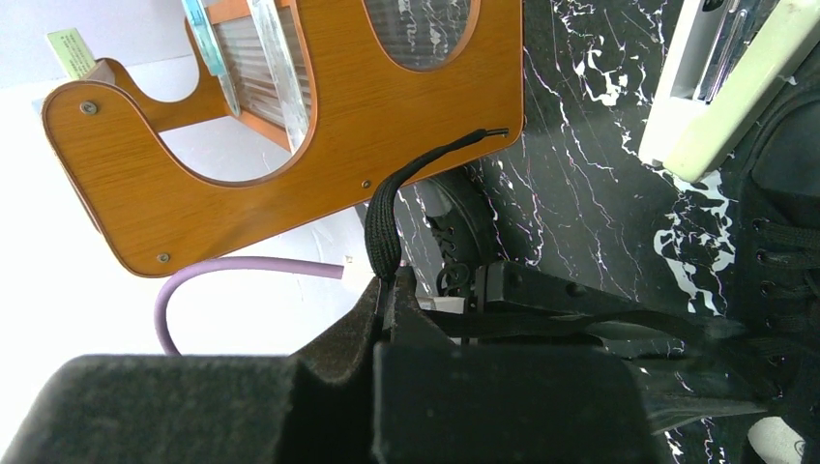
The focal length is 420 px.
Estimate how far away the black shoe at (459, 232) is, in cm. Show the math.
Physical size ≈ 6.3 cm
Edge pixels: (435, 237), (492, 227)
Size in the image = √((492 − 435)² + (237 − 227)²) = 58 px
Distance = focal length × physical size ÷ size in the image = 420 × 6.3 ÷ 58 = 45.6 cm
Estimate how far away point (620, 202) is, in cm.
30.8
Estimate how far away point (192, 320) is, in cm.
70.5
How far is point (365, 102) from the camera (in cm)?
27.4
